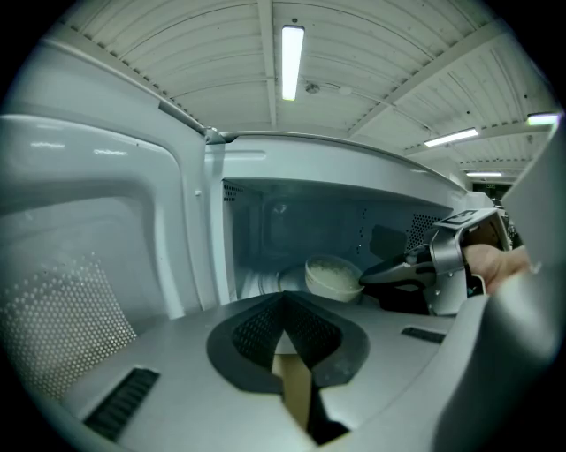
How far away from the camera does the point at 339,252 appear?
383mm

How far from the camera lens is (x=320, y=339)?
2.48 inches

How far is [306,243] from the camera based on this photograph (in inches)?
14.61

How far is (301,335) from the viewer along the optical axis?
0.260 feet

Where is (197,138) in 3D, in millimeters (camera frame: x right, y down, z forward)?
(-50, -53, 63)

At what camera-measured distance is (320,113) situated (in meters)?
2.243

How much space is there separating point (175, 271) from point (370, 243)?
1.246 ft

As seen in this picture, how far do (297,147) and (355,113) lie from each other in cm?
332.3

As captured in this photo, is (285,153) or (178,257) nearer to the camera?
(178,257)

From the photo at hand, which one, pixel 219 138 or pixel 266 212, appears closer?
pixel 219 138

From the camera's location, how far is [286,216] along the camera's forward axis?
356 millimetres

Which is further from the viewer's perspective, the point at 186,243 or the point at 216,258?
the point at 216,258

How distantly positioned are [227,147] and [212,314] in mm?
112

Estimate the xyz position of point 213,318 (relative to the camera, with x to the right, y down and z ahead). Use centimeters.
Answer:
(-3.9, 5.2, 6.2)

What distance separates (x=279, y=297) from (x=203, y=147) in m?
0.118

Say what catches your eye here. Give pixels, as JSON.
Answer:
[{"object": "pale round bowl", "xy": [332, 274]}]

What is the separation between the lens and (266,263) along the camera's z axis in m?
0.316

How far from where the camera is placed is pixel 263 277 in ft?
0.860
